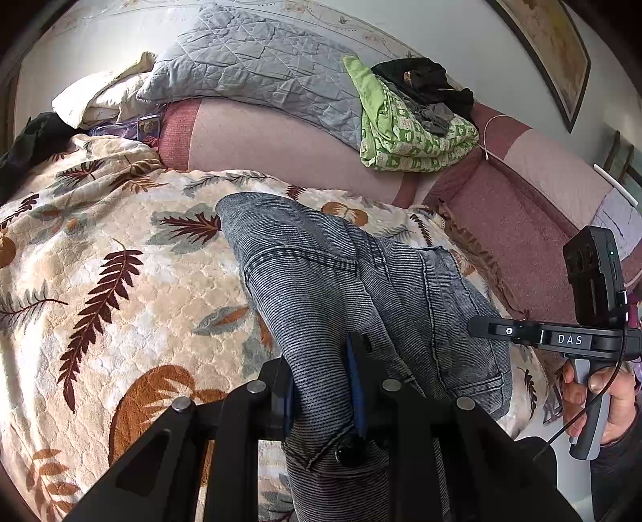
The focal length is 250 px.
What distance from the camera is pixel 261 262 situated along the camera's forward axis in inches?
5.04

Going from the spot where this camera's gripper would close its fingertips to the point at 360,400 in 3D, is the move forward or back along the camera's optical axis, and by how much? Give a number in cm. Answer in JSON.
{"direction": "back", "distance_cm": 5.8}

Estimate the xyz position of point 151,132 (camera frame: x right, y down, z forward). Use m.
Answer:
(-0.417, -0.355, 0.426)

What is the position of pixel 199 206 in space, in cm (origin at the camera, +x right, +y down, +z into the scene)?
(-21.4, -12.4, 38.9)

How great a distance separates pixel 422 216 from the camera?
76.5 cm

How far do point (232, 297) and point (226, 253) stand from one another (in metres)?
0.079

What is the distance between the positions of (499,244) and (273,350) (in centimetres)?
77.2

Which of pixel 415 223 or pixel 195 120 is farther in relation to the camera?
pixel 415 223

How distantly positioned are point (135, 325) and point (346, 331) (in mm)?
229

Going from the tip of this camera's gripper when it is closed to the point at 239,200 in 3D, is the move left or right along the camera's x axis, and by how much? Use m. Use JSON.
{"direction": "left", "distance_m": 0.058}

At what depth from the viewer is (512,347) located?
1.391 feet

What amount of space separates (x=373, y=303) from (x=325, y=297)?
1.37 inches

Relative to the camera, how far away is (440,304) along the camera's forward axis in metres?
0.184

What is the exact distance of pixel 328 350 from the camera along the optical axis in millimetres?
102

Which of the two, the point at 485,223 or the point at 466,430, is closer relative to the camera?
the point at 466,430

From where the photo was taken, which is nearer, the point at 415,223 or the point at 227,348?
the point at 227,348

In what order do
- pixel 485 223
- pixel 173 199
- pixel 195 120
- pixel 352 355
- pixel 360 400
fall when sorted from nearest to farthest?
1. pixel 360 400
2. pixel 352 355
3. pixel 173 199
4. pixel 195 120
5. pixel 485 223

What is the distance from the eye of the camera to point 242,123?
49.3 centimetres

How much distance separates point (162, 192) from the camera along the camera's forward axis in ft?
1.259

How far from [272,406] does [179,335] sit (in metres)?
0.201

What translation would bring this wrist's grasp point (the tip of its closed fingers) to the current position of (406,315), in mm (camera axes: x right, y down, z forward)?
(57, -9, 22)

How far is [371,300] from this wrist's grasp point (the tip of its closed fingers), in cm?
3.9

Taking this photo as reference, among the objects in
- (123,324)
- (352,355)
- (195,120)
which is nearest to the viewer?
(352,355)

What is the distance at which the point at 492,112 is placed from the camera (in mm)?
610

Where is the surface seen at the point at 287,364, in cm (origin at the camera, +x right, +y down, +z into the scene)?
(-1.4, 3.7, 9.8)

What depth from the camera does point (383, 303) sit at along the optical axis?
149 millimetres

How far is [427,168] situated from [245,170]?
0.536 m
